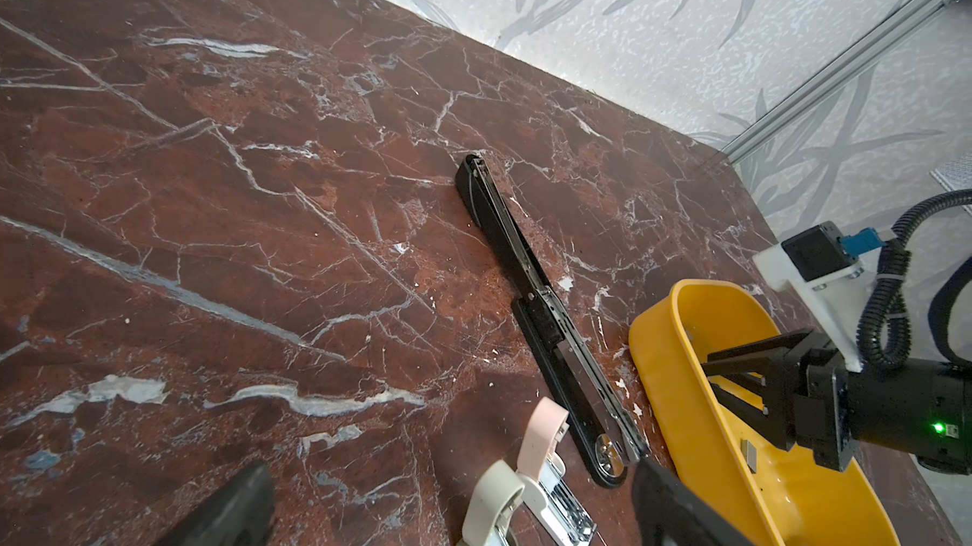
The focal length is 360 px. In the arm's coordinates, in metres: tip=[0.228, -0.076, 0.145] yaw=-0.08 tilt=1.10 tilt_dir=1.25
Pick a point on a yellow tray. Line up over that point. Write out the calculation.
Yellow tray: at (808, 511)
Going straight down, the gripper lands at: (340, 508)
Offset right in the image ≈ 0.426 m
Offset up in the image ≈ -0.002 m
Image right, in the arm's axes = (cos(yaw), sin(yaw)) = (cos(-0.08), sin(-0.08)) = (0.997, -0.080)
Image up, in the arm's axes = (-sin(yaw), cos(yaw)) = (0.080, 0.997)
Move = offset right × image right + offset up × image up = 0.426 × (0.997, -0.080) + (-0.002) × (0.080, 0.997) = (0.425, -0.036) m
Target = tip + move = (0.228, -0.076) + (0.425, -0.036) = (0.653, -0.112) m
Length of the move = √(0.425² + (-0.036)²) = 0.427 m
Lined up already (within 0.02 m)? 0.427 ≥ 0.02, so no
